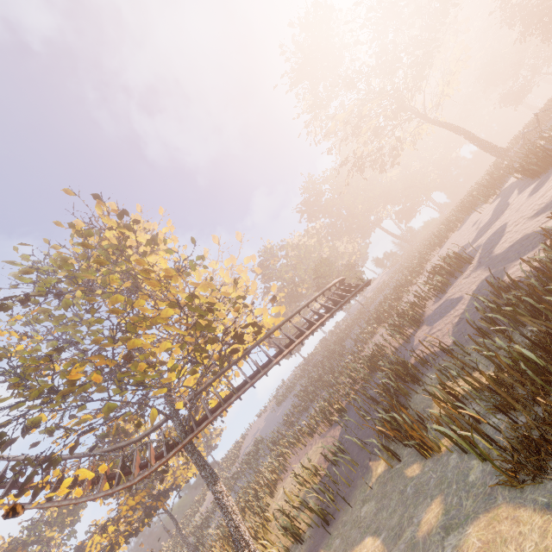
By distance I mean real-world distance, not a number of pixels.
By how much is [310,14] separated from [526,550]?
41894 millimetres

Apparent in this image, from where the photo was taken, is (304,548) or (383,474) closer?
(383,474)

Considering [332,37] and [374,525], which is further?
[332,37]

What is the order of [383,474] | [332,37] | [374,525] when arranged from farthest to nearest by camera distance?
[332,37] > [383,474] > [374,525]

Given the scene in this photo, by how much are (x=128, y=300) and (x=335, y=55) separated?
33.5 metres

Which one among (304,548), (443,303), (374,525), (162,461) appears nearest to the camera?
(374,525)

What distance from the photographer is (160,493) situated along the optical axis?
2631 centimetres

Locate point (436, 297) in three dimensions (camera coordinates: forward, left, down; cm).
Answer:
(1738, -1013, 138)

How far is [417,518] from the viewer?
6.18 metres

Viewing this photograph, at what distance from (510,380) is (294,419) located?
104 feet

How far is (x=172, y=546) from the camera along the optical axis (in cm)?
4284

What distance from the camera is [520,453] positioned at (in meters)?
4.90

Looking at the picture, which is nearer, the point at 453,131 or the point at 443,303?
the point at 443,303

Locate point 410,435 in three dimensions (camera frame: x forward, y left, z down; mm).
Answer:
(8133, -3977, 4714)

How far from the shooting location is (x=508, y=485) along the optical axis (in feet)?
14.5

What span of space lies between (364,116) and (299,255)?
33.3 metres

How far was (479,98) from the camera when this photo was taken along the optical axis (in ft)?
166

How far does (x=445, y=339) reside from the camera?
39.0 ft

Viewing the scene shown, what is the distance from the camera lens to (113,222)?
54.9ft

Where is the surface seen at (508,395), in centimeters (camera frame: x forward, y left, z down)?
(607, -511, 263)

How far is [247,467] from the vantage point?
3497 centimetres

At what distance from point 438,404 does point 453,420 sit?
924 millimetres

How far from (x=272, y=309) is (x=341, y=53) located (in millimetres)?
27534
